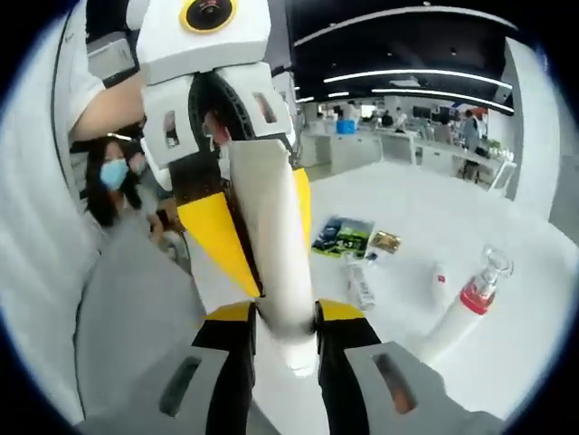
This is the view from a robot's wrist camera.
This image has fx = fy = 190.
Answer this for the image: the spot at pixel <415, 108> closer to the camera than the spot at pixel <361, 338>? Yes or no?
no
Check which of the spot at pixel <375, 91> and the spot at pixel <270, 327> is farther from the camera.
the spot at pixel <375, 91>
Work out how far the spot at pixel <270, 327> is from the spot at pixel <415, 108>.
about 6010 mm
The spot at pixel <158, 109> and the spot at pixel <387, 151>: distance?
about 2214 mm
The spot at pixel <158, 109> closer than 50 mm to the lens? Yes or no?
no
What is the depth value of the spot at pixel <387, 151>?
about 1816 mm
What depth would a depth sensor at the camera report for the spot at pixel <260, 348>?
about 216 mm
